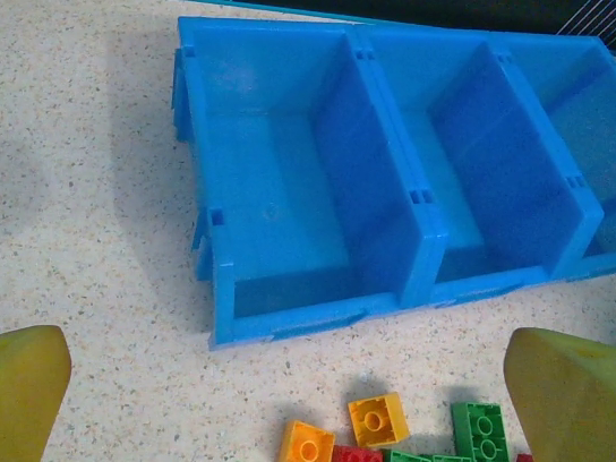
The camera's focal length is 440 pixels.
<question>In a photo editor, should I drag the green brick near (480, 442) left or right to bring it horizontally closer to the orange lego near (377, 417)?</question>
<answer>left</answer>
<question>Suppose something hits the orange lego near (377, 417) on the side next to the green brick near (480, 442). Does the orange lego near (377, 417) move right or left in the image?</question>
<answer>left</answer>
